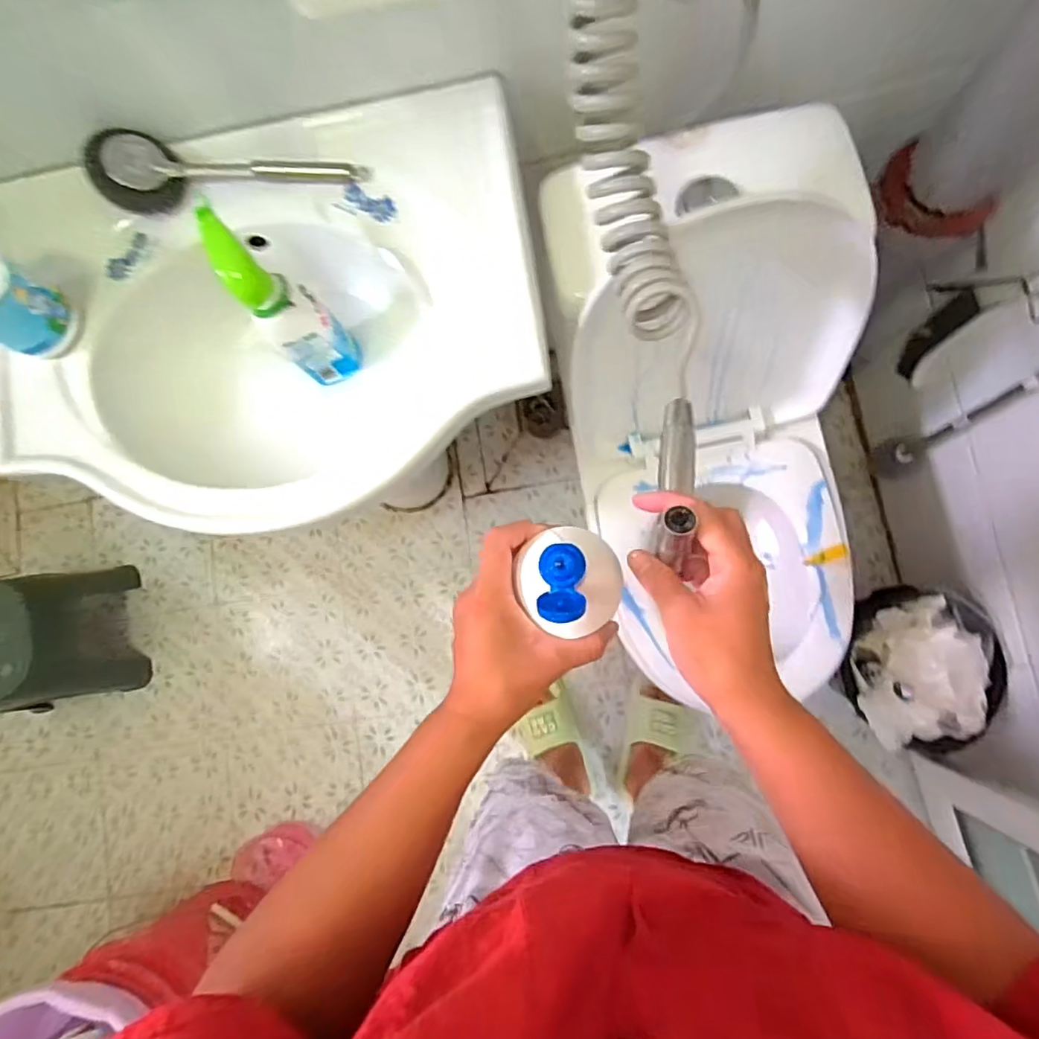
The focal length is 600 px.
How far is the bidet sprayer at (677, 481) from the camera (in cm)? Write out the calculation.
Edges: (683, 397), (673, 569)
Actual size across the line of sight: about 11.5 cm
Size in pixels = sqrt((683 - 673)^2 + (569 - 397)^2) = 172 px
Distance from the camera = focal length * actual size / size in pixels = 600 * 11.5 / 172 = 40.1 cm
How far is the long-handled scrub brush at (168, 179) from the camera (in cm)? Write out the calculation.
Edges: (89, 138), (364, 181)
Actual size across the line of sight: about 29.7 cm
Size in pixels = sqrt((364 - 89)^2 + (181 - 138)^2) = 278 px
Distance from the camera = focal length * actual size / size in pixels = 600 * 29.7 / 278 = 64.1 cm
